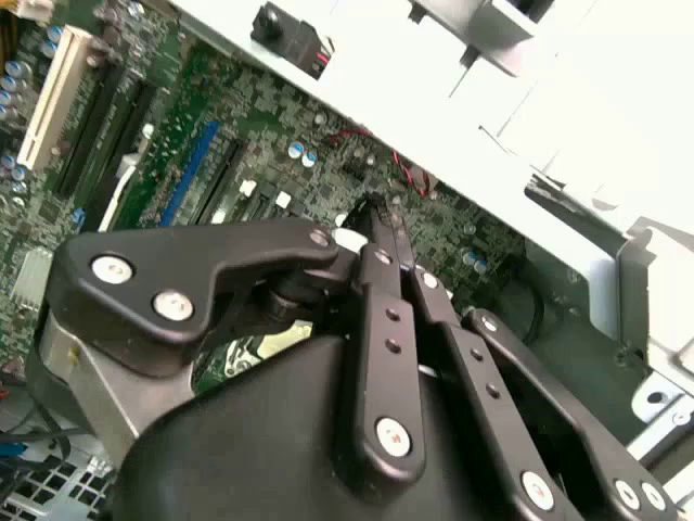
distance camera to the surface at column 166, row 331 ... 6.7 cm.
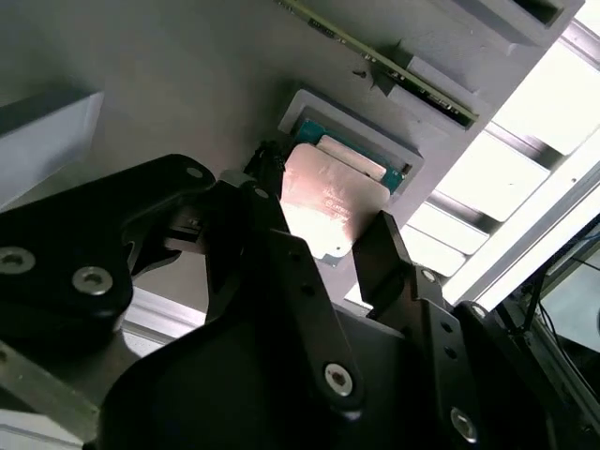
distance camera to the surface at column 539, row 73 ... 14.5 cm.
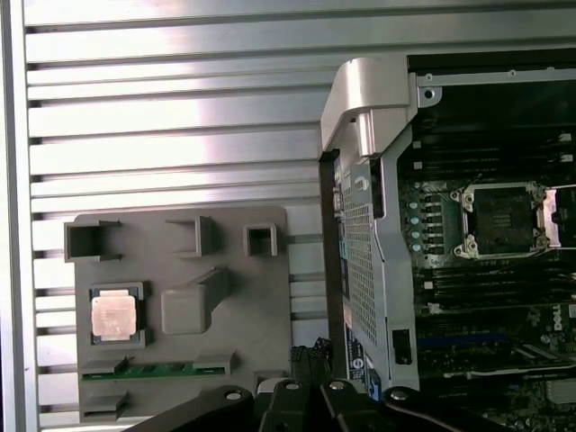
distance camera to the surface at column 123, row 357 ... 35.9 cm.
